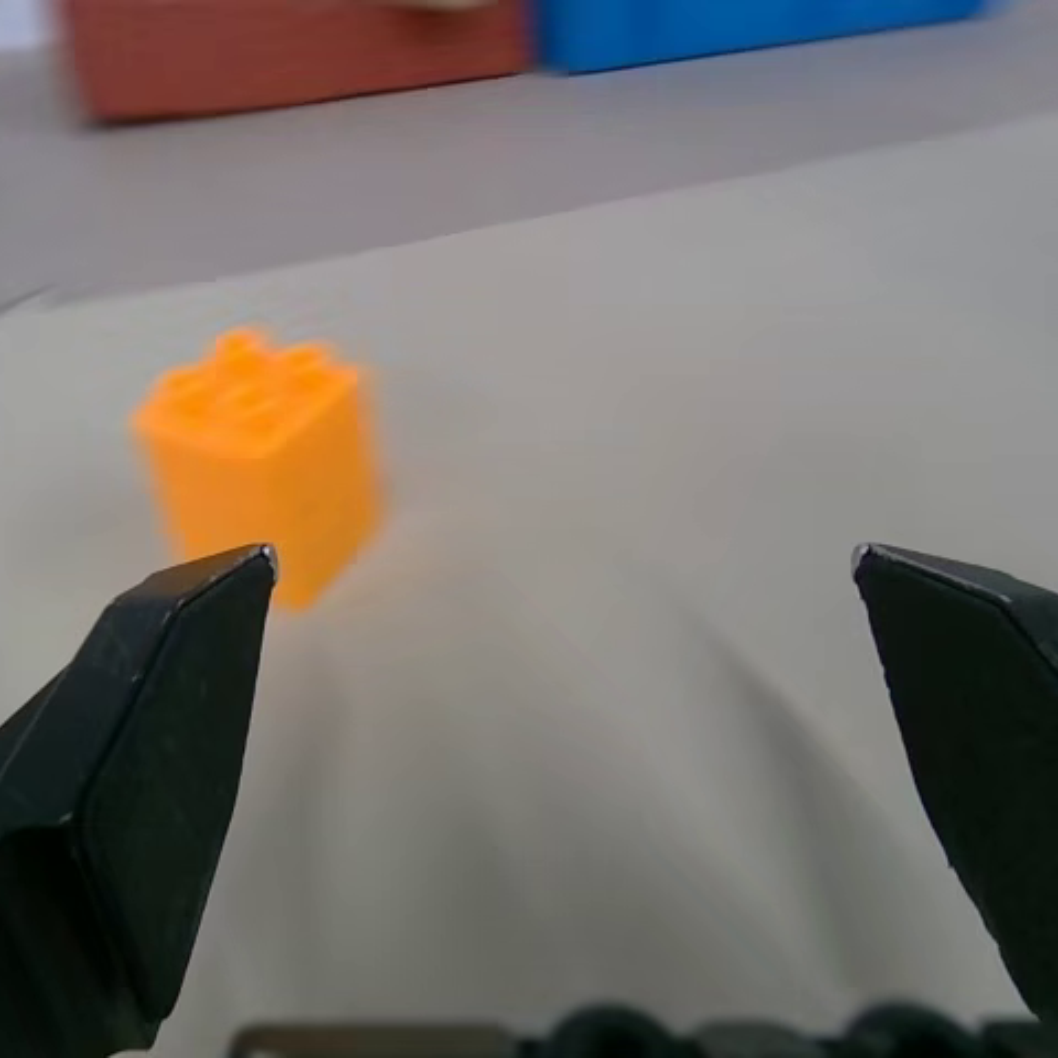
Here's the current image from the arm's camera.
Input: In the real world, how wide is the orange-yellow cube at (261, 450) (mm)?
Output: 52
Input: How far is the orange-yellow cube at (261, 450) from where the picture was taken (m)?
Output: 0.154
